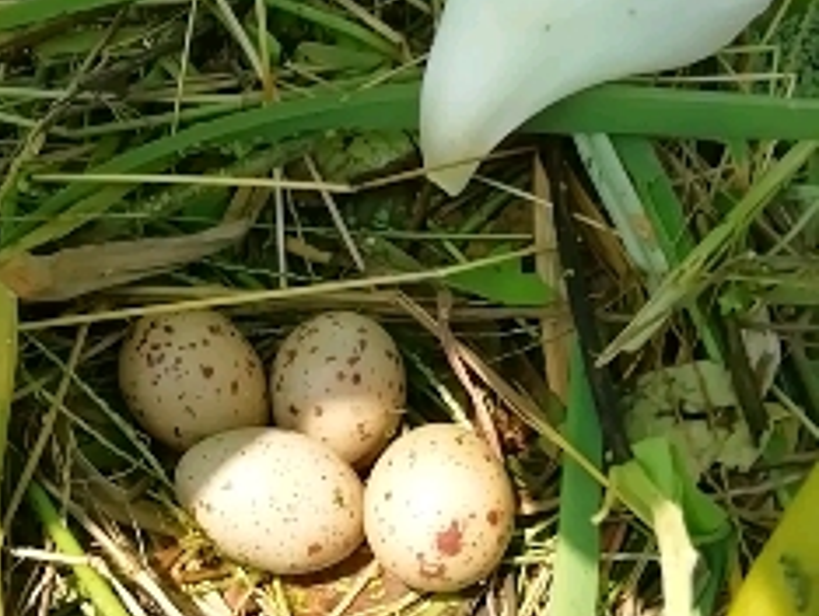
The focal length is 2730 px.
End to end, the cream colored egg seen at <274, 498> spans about 4.2 cm.
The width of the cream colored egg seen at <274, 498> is 2.8 cm.
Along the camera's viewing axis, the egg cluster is 58.5 cm out.
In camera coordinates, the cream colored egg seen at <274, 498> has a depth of 57.4 cm.
